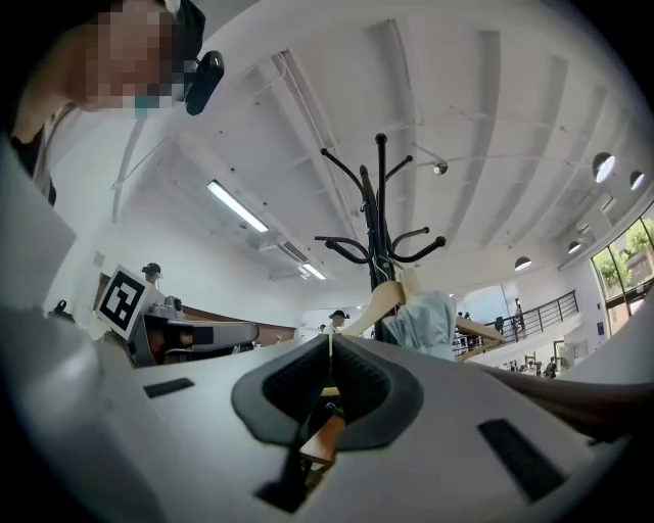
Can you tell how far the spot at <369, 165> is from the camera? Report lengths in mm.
The depth is 2226 mm.

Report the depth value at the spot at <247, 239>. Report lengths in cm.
That's 338.1 cm.

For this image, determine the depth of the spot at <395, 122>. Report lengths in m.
I'd say 1.600 m.

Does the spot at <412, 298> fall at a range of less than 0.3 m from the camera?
Yep

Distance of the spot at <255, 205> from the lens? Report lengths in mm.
It's about 2627 mm away.

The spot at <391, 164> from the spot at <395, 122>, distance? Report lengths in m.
About 0.695 m, straight-line.

